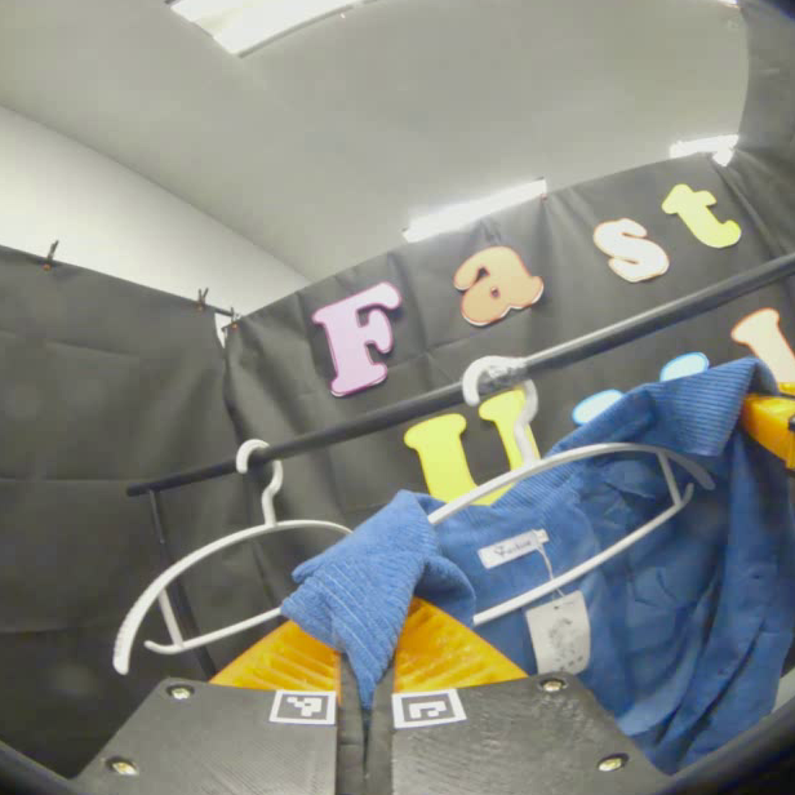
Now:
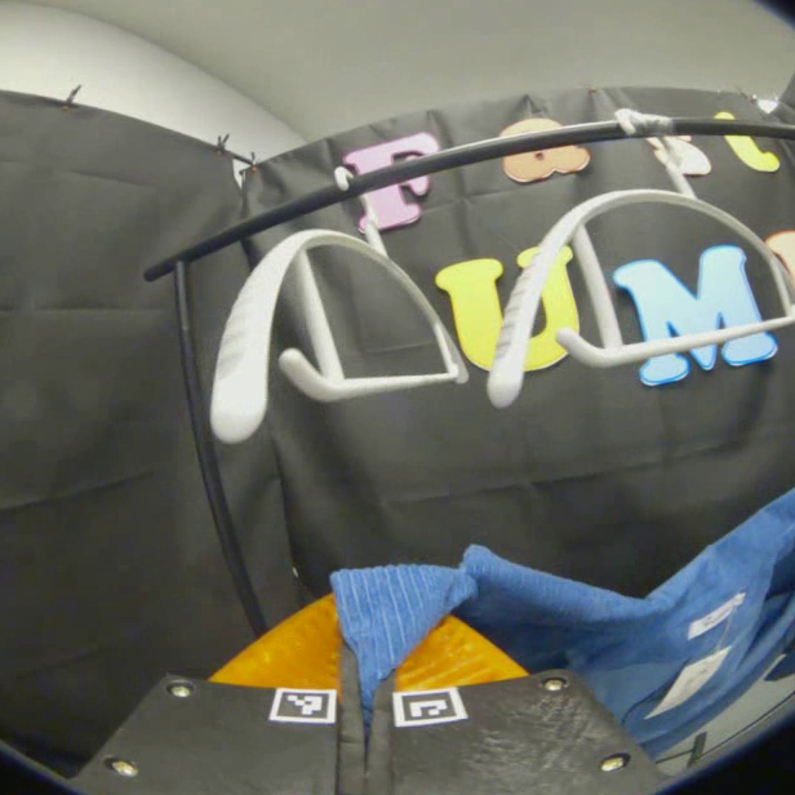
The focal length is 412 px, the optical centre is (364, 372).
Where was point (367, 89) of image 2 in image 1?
[341, 217]
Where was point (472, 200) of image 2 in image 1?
[434, 353]
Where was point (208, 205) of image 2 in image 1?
[192, 371]
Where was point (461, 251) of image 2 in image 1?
[427, 407]
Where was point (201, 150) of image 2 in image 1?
[183, 307]
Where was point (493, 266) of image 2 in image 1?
[457, 421]
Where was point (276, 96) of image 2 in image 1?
[257, 230]
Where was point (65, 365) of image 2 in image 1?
[74, 528]
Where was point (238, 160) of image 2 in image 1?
[219, 314]
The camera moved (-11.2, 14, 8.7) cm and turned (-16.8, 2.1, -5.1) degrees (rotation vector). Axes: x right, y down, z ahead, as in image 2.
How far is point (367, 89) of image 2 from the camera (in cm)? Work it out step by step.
Match in image 1: (341, 217)
Lens distortion: too large to triangulate
Depth ≈ 189.8 cm
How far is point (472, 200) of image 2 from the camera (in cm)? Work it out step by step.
Match in image 1: (434, 353)
Lens distortion: too large to triangulate
Depth ≈ 94.3 cm
